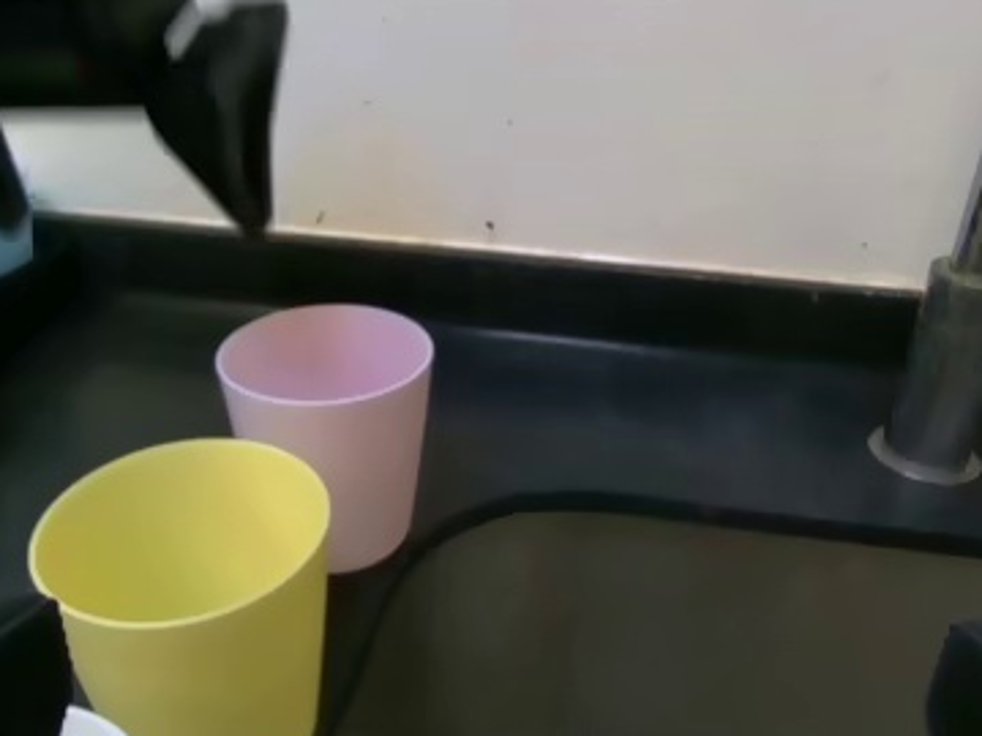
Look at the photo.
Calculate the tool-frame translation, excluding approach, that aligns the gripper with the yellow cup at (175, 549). The in-plane displacement from the gripper axis to the yellow cup at (175, 549) amounts to 10.3 centimeters left and 10.8 centimeters down.
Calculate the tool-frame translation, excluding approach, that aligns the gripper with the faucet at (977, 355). In the tool frame, pointing the fingers straight at the faucet at (977, 355) calls for a shift of 19.3 centimeters right and 10.6 centimeters down.
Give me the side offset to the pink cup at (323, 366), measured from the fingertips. Roughly 7.9 centimeters left for the pink cup at (323, 366).
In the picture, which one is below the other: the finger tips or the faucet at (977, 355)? In the picture, the finger tips are below the faucet at (977, 355).
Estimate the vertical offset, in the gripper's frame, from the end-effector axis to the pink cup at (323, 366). The up/down move of the end effector in its own frame that lines it up with the pink cup at (323, 366) is 10.2 centimeters down.
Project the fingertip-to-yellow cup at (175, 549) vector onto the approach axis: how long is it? About 13.4 centimeters along the axis.
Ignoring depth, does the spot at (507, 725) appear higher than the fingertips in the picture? No.
